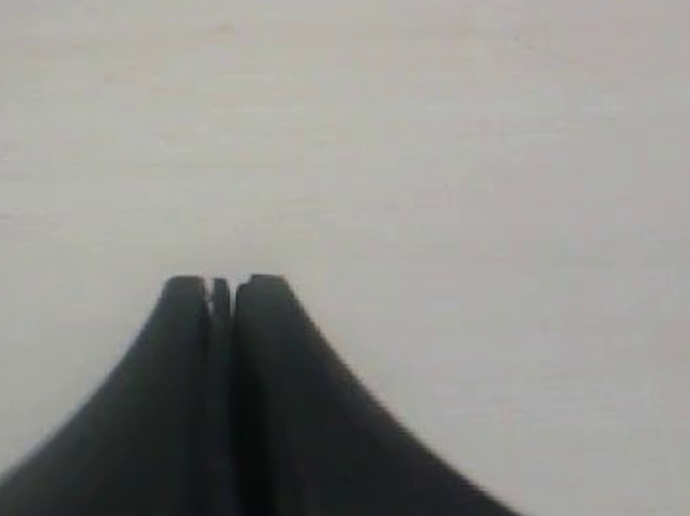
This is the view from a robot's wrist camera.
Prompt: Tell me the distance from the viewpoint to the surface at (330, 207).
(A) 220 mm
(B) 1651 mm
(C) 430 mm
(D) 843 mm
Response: C

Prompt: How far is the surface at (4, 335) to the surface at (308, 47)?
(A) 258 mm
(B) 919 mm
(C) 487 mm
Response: A

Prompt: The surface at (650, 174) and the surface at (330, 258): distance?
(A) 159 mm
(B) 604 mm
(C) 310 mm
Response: A

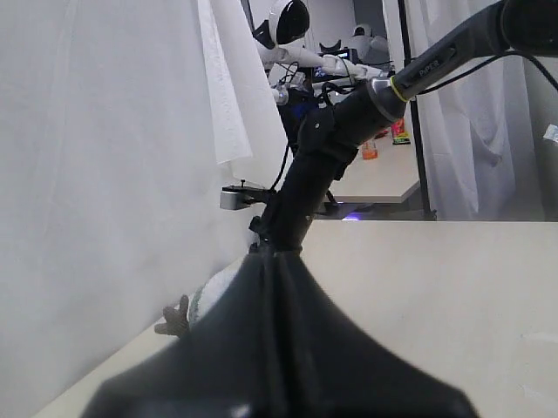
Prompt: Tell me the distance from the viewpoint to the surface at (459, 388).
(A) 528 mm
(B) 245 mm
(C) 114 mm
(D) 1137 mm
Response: A

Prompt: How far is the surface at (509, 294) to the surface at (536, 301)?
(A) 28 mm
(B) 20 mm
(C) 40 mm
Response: C

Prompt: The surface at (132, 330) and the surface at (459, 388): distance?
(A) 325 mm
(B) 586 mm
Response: B

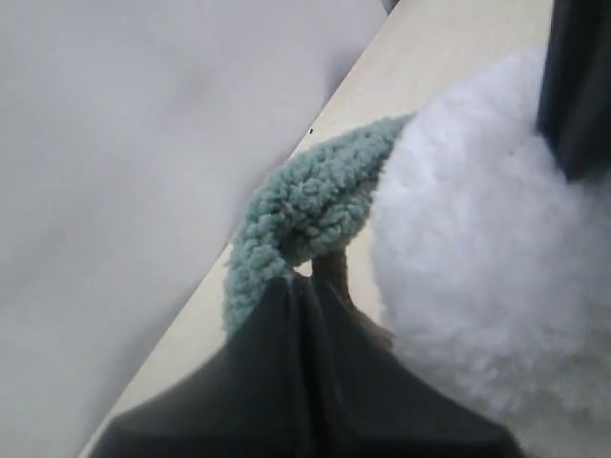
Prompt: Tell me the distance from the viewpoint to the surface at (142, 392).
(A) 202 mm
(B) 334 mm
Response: B

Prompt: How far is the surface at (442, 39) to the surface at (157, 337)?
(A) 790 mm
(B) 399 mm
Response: B

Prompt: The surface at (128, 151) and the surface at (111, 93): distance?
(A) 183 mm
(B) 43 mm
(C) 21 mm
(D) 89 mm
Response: B

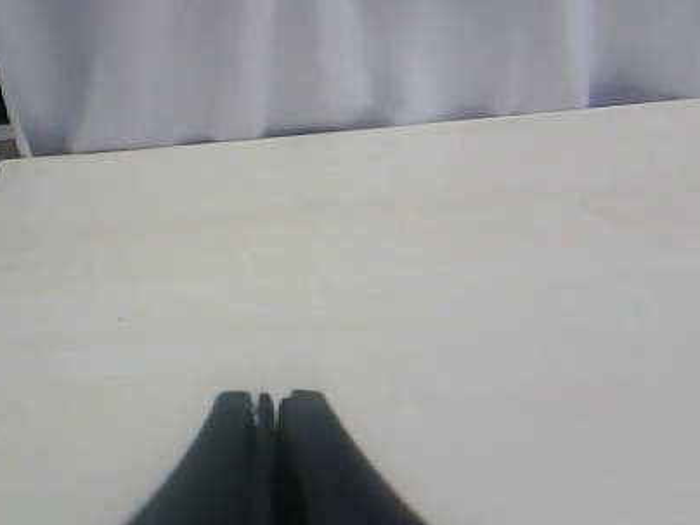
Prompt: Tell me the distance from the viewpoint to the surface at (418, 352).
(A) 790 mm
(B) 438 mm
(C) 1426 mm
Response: B

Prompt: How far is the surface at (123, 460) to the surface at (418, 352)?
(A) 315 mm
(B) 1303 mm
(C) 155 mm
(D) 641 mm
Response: C

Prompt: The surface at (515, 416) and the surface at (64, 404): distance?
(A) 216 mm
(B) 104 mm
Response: A

